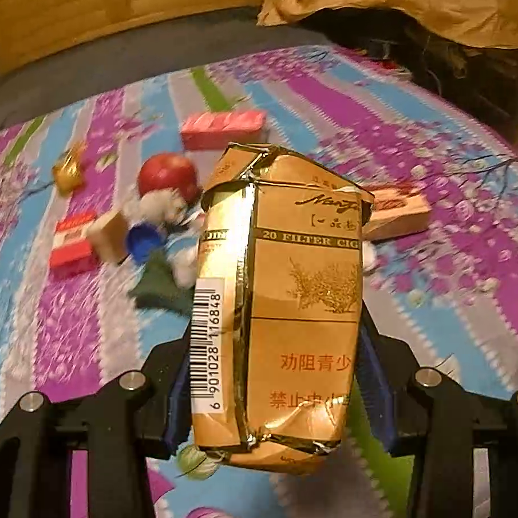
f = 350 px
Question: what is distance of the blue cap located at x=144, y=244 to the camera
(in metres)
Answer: 0.345 metres

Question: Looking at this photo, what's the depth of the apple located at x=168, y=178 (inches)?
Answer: 15.5 inches

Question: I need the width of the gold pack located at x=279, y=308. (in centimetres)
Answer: 4.4 centimetres

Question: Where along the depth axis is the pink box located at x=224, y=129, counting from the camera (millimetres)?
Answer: 512 millimetres

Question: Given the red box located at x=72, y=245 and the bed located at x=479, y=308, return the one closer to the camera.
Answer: the bed

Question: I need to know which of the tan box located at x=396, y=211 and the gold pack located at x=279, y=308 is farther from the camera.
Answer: the tan box

